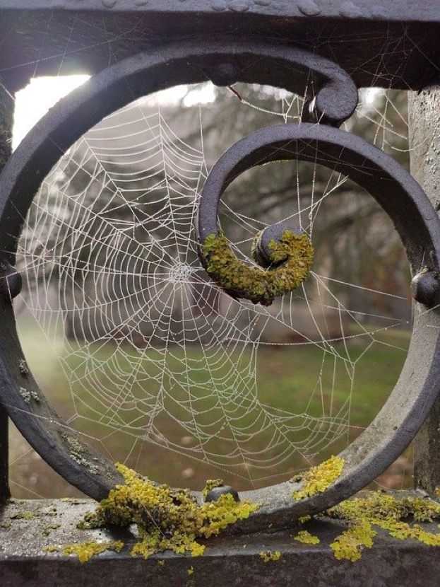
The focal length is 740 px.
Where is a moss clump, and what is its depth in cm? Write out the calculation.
Location: (164, 515)
Edge pixels: (88, 513), (248, 516)
Size in the image = √((248 - 88)² + (516 - 513)²) = 160 px
Actual size ≈ 6.4 cm
Distance from the camera = focal length × actual size / size in the image = 740 × 6.4 / 160 = 29.6 cm
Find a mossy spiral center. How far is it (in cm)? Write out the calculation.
Location: (260, 278)
Edge pixels: (206, 269), (312, 264)
Size in the image = √((312 - 206)² + (269 - 264)²) = 106 px
Actual size ≈ 4.2 cm
Distance from the camera = focal length × actual size / size in the image = 740 × 4.2 / 106 = 29.3 cm
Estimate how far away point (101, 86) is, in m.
0.303
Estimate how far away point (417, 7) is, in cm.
30.5
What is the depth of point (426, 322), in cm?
31.9
